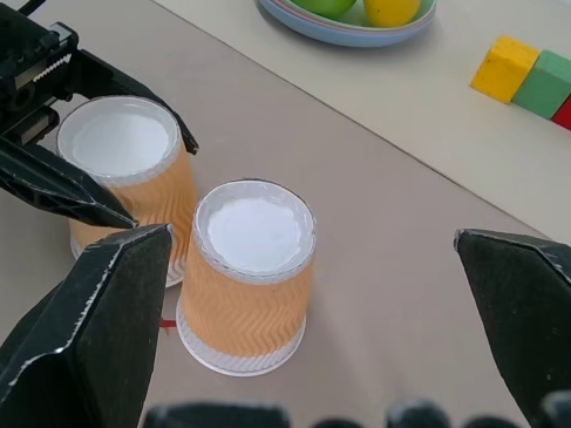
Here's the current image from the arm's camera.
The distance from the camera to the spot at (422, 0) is 453 millimeters.
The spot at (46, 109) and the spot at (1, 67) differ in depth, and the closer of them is the spot at (1, 67).
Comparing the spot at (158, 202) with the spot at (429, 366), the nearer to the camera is the spot at (158, 202).
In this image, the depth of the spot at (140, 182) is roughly 200 millimeters.
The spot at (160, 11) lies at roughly 439 millimeters from the camera.
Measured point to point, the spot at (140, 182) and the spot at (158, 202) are 17 millimeters apart.
